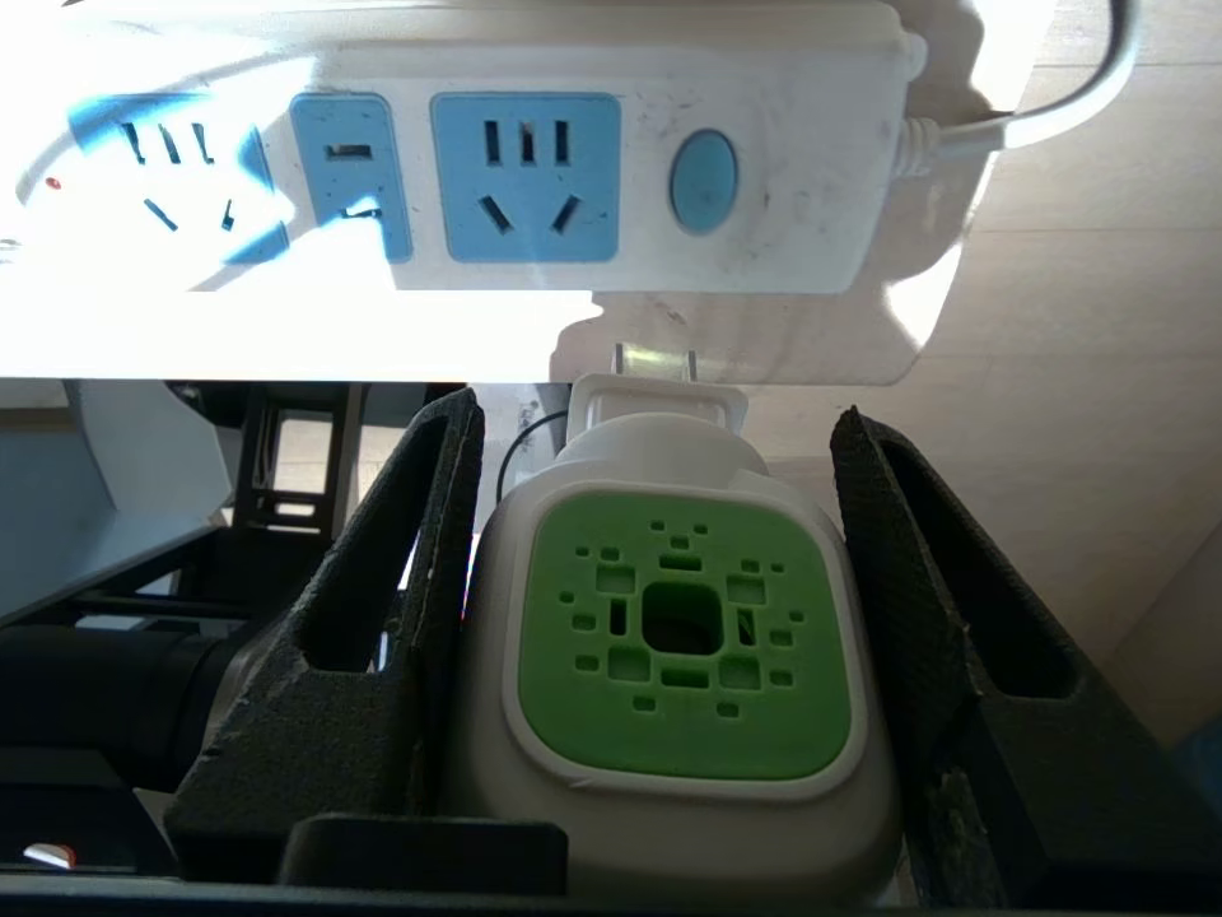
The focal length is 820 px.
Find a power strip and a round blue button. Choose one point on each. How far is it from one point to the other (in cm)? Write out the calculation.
Power strip: pixel (531, 144), depth ≈ 15.4 cm
Round blue button: pixel (707, 163), depth ≈ 15.8 cm
Offset across the image ≈ 3.4 cm
Depth offset = 15.8 − 15.4 = 0.4 cm
Straight-line distance = √(offset across the image² + depth offset²) = √(3.4² + 0.4²) = 3.4 cm
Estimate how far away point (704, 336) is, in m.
0.210
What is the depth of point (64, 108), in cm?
15.0
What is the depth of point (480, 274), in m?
0.174
